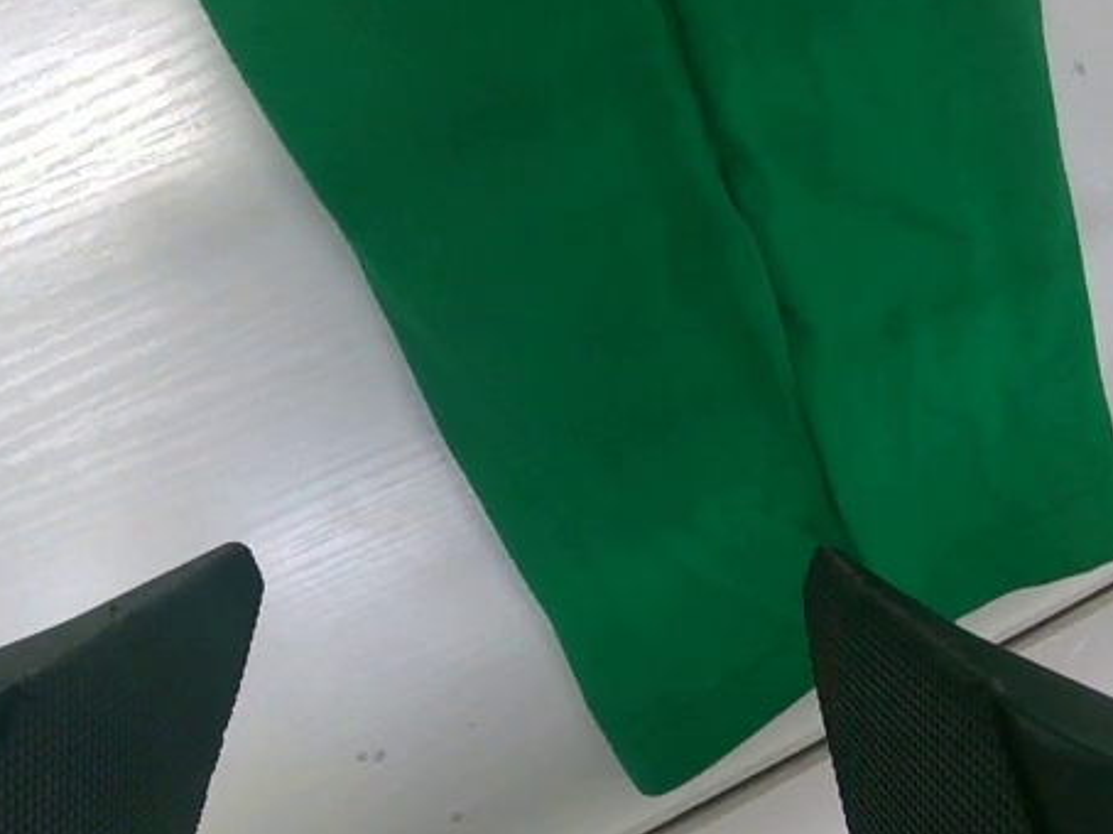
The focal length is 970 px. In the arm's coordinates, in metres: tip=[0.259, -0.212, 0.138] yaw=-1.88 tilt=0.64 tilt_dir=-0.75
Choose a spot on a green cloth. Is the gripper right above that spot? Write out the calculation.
Green cloth: at (675, 141)
Where the gripper would land: (405, 375)
Error right in the picture ≈ 0.075 m
Error up in the picture ≈ 0.061 m
Picture right, in the arm's axes = (cos(yaw), sin(yaw)) = (cos(-1.88), sin(-1.88)) = (-0.304, -0.953)
Picture up, in the arm's axes = (-sin(yaw), cos(yaw)) = (0.953, -0.304)
Move = error right × picture right + error up × picture up = 0.075 × (-0.304, -0.953) + 0.061 × (0.953, -0.304) = (0.035, -0.090) m
Goal = tip + move = (0.259, -0.212) + (0.035, -0.090) = (0.294, -0.302) m
Length of the move = √(0.035² + (-0.090)²) = 0.097 m
Lined up (within 0.02 m)? 0.097 ≥ 0.02, so no
